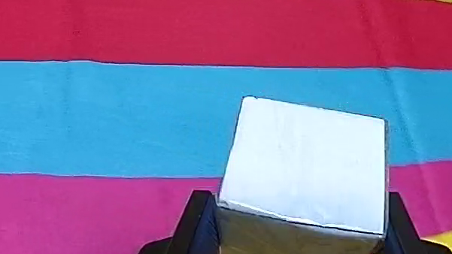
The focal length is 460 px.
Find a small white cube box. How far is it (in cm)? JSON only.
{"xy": [305, 189], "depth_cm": 10.5}
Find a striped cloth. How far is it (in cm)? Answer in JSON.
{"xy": [151, 11], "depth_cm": 25.4}
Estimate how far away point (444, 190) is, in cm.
24.0
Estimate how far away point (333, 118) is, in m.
0.117
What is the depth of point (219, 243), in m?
0.114
